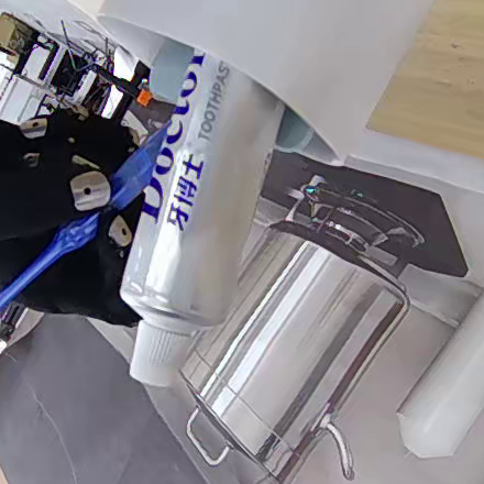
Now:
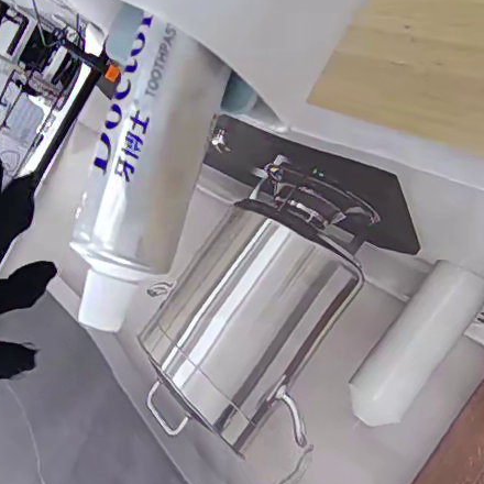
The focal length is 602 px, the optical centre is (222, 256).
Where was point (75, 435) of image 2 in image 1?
[114, 463]
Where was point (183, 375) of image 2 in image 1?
[222, 403]
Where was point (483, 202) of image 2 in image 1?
out of view
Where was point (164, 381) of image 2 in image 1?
[203, 408]
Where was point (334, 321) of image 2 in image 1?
[379, 347]
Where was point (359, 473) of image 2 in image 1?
out of view
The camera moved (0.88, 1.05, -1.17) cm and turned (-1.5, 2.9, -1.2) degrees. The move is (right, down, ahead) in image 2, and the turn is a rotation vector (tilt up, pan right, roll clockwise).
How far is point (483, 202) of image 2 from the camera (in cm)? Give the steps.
Match in image 1: out of view, so can't triangulate
Depth by eye ≈ 55.7 cm
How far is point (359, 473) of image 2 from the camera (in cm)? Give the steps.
Match in image 1: out of view, so can't triangulate
Depth by eye ≈ 55.2 cm
